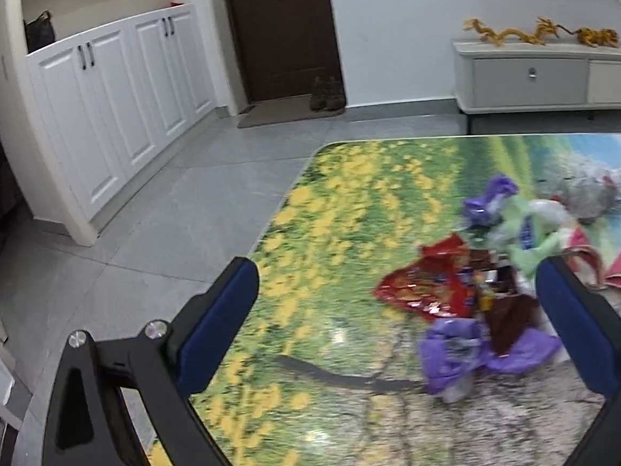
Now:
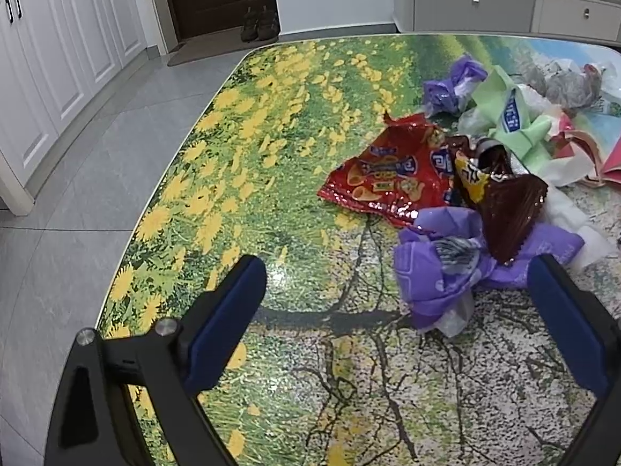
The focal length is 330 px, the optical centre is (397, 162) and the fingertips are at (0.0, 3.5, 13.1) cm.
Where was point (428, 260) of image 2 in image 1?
[438, 352]
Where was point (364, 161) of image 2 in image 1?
[408, 271]
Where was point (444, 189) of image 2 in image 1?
[465, 297]
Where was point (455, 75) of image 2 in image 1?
[490, 191]
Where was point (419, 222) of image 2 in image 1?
[436, 327]
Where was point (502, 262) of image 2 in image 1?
[498, 354]
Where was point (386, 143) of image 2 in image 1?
[424, 263]
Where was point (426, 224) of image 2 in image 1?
[440, 328]
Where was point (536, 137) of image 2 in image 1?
[544, 253]
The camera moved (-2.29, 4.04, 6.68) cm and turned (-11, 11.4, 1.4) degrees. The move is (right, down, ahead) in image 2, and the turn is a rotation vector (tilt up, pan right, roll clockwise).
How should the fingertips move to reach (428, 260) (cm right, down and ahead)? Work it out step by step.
Match in image 1: (438, 352)
Lens distortion: too large to triangulate
Estimated depth ≈ 13.3 cm
Right of the camera ≈ 1.3 cm
Down from the camera ≈ 4.1 cm
From the fingertips = (right, down, depth) − fingertips = (1.3, 4.1, 13.3) − (0.0, 3.5, 13.1) = (1.3, 0.6, 0.2) cm
Between the fingers? yes
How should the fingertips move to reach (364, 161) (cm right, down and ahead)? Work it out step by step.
Match in image 1: (408, 271)
Lens distortion: too large to triangulate
Estimated depth ≈ 20.3 cm
Right of the camera = (x − centre x) × depth ÷ focal length = (364 − 397) × 20.3 ÷ 330 = -2.0 cm
Down from the camera = (y − centre y) × depth ÷ focal length = (161 − 162) × 20.3 ÷ 330 = -0.1 cm
From the fingertips = (right, down, depth) − fingertips = (-2.0, -0.1, 20.3) − (0.0, 3.5, 13.1) = (-2.0, -3.6, 7.2) cm
Between the fingers? no
